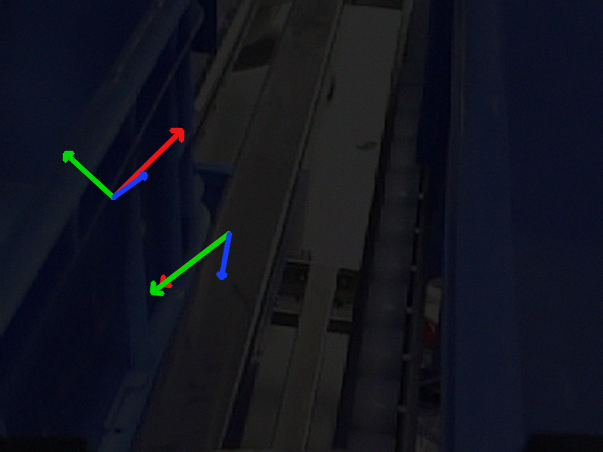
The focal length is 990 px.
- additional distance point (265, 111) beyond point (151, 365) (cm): 16
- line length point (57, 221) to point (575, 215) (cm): 33
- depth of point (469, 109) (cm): 37
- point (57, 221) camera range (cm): 32
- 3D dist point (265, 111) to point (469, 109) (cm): 28
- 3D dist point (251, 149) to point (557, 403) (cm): 24
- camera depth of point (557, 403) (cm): 48
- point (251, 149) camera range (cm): 60
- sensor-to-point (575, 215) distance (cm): 56
